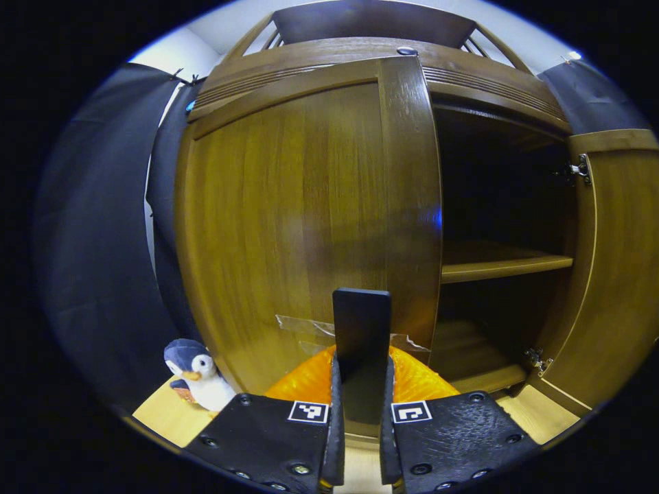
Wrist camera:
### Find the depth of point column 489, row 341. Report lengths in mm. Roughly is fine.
Approximately 368 mm.

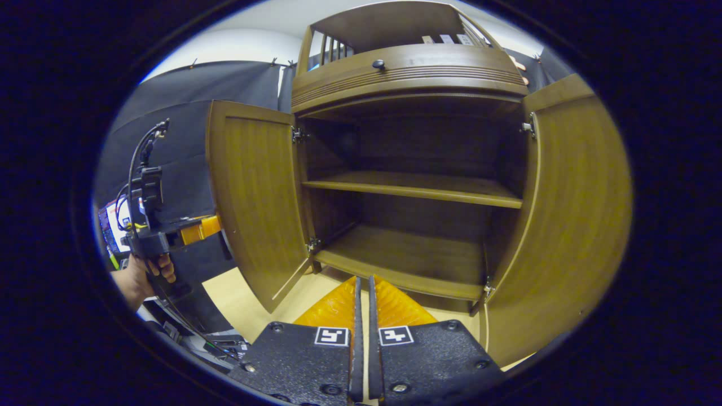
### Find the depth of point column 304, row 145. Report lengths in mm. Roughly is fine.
Approximately 420 mm.

